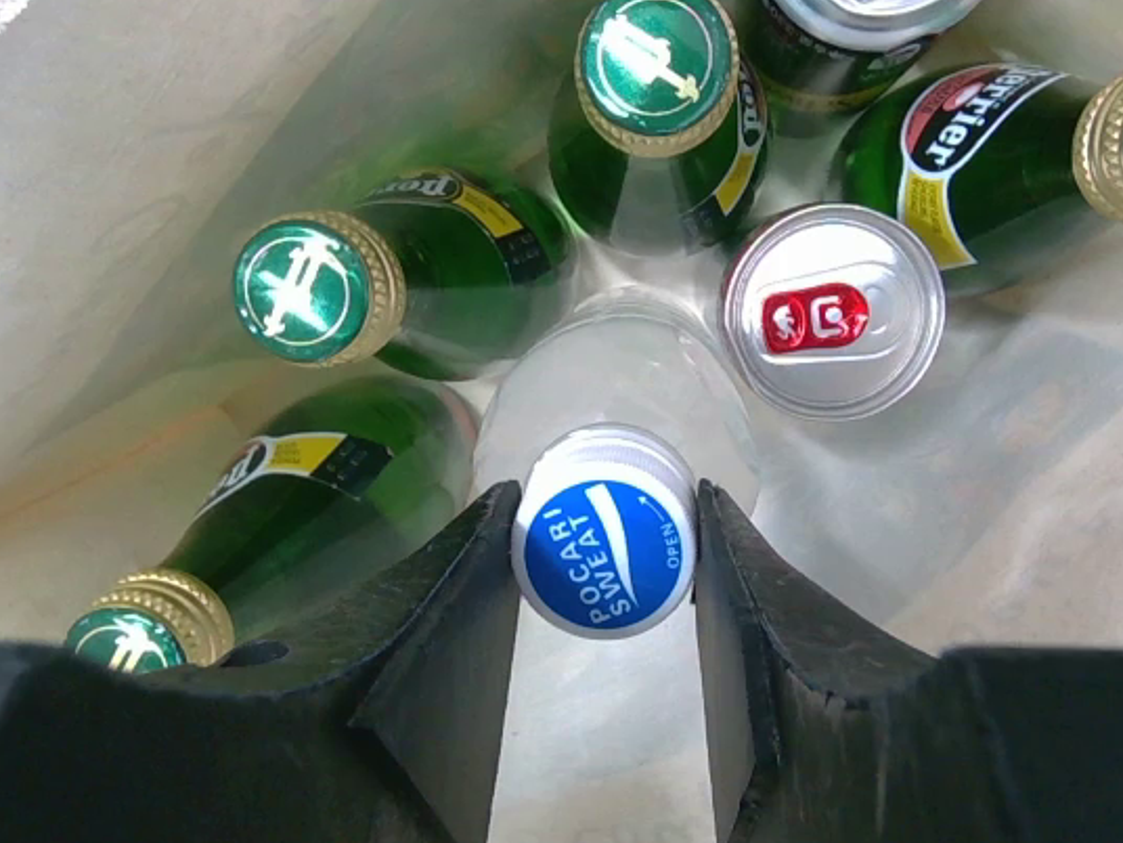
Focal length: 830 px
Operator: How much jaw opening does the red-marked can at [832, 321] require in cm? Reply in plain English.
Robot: The real width of the red-marked can at [832, 321] is roughly 5.2 cm.
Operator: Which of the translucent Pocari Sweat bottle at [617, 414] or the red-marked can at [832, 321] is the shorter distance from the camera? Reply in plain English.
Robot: Between the red-marked can at [832, 321] and the translucent Pocari Sweat bottle at [617, 414], the nearer to the camera turns out to be the translucent Pocari Sweat bottle.
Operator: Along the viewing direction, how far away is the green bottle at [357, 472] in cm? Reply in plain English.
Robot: Along the camera's viewing axis, the green bottle at [357, 472] is 23.2 cm out.
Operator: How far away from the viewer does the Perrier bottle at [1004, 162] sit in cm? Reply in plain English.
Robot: Judging by eye, the Perrier bottle at [1004, 162] is 18.0 cm from the camera.
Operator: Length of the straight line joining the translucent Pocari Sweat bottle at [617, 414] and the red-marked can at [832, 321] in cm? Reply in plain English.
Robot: distance from the translucent Pocari Sweat bottle at [617, 414] to the red-marked can at [832, 321] is roughly 6.6 cm
